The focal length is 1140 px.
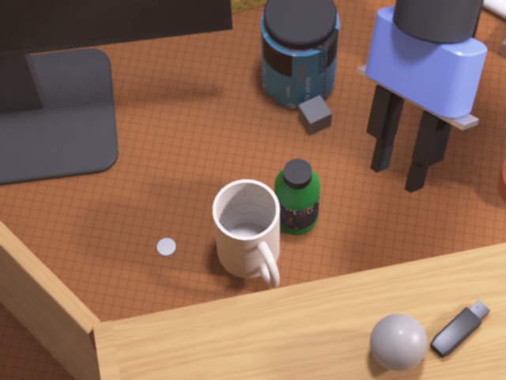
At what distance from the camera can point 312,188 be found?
1.21 m

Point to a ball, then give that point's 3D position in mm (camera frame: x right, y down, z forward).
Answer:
(398, 342), at (106, 111, 833)

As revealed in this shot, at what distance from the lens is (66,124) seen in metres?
1.34

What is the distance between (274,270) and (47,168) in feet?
1.02

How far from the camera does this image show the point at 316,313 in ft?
2.92

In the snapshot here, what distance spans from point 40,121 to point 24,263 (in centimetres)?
45.2

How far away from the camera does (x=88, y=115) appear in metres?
1.34

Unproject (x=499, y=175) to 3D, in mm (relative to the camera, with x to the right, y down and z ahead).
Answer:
(281, -17, 1305)

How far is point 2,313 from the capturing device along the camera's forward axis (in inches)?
48.90

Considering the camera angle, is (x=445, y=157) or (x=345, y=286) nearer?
(x=345, y=286)

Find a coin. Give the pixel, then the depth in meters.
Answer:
(166, 246), 1.272 meters

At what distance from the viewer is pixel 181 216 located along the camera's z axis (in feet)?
4.23

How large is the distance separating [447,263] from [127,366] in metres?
0.26

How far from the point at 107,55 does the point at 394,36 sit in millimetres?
525

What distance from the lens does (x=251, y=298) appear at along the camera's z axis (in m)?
0.90

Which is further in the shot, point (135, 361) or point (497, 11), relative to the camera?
point (497, 11)

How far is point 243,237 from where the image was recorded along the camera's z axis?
1.16 meters

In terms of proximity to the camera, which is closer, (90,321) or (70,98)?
(90,321)

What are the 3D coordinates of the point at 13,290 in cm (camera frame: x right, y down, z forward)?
(-22.5, 9.5, 107.3)
